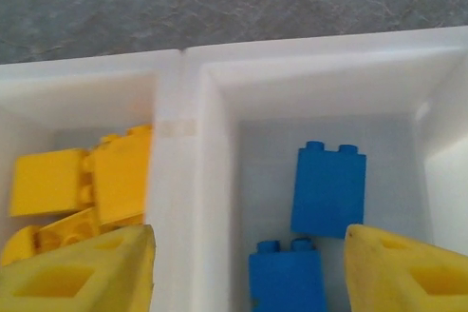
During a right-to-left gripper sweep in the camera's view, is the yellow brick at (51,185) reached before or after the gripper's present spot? after
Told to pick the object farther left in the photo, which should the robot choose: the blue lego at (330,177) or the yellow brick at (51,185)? the yellow brick
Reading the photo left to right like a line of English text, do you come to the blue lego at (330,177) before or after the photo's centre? after
